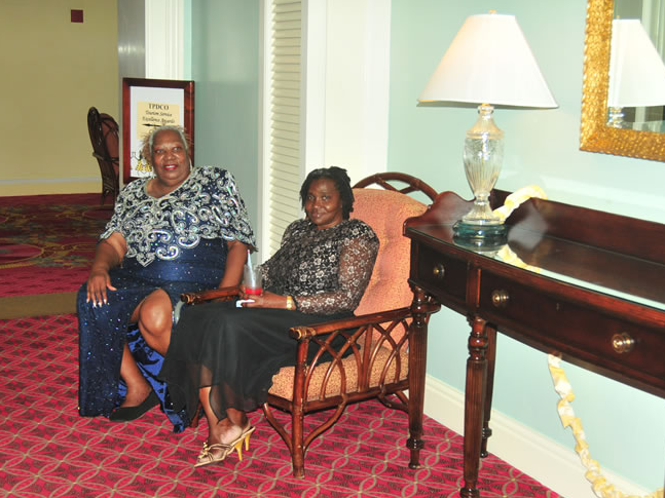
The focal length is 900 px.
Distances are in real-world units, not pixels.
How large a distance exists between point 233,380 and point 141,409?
0.83 meters

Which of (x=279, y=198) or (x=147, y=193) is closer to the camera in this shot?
(x=147, y=193)

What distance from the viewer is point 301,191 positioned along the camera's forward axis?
3.75 meters

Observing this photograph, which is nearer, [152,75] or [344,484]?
[344,484]

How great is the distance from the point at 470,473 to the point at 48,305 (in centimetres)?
352

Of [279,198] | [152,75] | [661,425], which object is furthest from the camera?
[152,75]

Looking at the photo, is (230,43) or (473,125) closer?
(473,125)

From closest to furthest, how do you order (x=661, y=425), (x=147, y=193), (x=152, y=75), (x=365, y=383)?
(x=661, y=425) < (x=365, y=383) < (x=147, y=193) < (x=152, y=75)

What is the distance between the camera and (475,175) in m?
3.11

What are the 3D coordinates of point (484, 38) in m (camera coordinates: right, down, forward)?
(0.49, -0.68, 2.93)

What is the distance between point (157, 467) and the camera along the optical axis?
3460mm

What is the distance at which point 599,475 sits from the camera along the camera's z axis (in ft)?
9.81

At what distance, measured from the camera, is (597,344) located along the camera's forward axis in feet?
7.74

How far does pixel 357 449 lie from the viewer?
144 inches

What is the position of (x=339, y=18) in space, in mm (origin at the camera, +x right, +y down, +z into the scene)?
(33, -1056, 4147)

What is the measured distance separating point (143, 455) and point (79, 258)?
12.8 ft

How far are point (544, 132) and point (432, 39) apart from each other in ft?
2.63

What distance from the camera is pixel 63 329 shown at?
5240mm

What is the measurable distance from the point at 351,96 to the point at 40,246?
4240 millimetres

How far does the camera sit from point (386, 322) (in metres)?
3.59

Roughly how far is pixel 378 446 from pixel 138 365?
3.75 ft

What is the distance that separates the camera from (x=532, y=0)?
3288mm

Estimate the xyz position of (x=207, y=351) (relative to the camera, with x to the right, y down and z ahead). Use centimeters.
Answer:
(-47, 38, 336)
